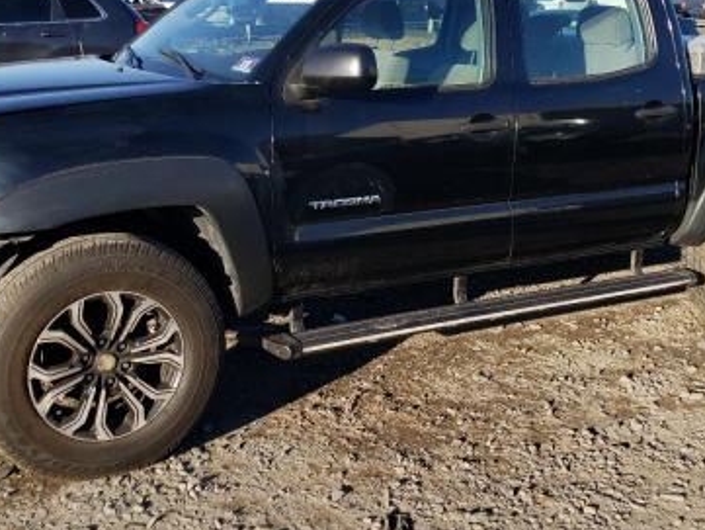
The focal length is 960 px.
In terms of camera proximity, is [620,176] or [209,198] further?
[620,176]

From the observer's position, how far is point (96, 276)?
332 cm

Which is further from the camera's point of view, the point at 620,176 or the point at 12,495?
the point at 620,176

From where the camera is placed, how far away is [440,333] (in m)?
4.95

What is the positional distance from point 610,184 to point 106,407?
7.98 feet

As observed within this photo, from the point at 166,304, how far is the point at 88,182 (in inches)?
20.4

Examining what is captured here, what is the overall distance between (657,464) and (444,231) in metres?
1.22

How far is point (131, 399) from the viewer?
138 inches

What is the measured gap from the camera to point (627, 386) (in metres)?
4.42

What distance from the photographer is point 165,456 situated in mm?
3625

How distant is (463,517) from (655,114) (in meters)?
2.19

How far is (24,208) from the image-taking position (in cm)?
317

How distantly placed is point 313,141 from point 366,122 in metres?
0.24

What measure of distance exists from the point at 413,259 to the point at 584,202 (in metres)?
0.92

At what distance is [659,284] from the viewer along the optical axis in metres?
4.68

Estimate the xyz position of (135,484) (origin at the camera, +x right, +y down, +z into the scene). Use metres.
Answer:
(-0.77, 0.78, 3.50)

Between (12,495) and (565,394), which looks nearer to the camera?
(12,495)

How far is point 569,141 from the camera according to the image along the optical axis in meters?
4.22

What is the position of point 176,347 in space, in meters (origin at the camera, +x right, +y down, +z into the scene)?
(-0.64, 0.30, 3.54)

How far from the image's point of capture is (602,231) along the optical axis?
4.51m

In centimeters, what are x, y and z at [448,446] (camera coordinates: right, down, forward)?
(37, 70, 381)
